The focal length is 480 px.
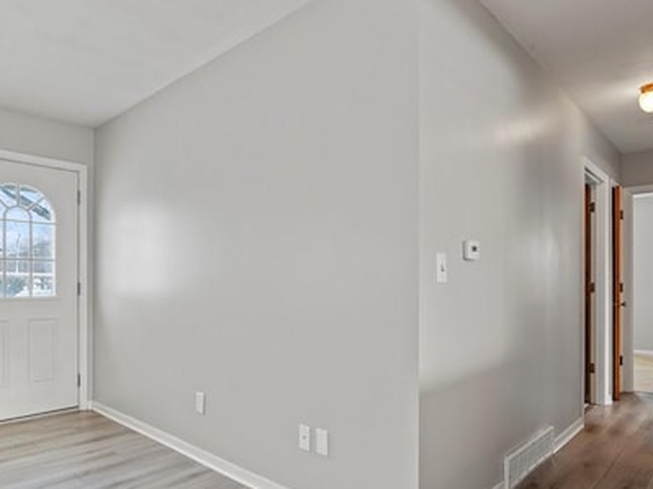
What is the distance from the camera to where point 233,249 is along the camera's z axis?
282 cm

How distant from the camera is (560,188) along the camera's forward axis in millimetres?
3602

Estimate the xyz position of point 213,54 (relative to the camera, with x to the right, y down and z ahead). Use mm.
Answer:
(-695, -1147, 3004)

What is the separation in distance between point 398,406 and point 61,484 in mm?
1967

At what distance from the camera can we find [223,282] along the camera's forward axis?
287cm

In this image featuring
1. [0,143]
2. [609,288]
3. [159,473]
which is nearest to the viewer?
[159,473]

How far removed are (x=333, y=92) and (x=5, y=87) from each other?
8.50 feet

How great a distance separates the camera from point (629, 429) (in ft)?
12.5

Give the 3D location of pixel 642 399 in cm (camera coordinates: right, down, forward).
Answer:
(308, 154, 485)

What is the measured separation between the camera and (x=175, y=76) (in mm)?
3302

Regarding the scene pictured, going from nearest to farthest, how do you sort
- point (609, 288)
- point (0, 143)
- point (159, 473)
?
point (159, 473) → point (0, 143) → point (609, 288)

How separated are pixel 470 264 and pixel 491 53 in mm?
1133

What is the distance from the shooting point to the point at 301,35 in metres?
2.50

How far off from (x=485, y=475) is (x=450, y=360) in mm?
716

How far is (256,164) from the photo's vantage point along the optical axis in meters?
2.69

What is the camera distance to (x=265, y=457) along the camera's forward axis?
2522mm

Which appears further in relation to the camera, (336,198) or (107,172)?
(107,172)

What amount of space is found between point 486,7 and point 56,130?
345cm

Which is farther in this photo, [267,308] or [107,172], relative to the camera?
[107,172]

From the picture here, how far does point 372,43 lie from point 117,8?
4.44ft

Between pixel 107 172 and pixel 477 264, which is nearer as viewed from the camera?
pixel 477 264

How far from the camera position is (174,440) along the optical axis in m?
3.15

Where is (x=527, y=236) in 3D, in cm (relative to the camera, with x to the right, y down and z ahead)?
(121, -4, 303)
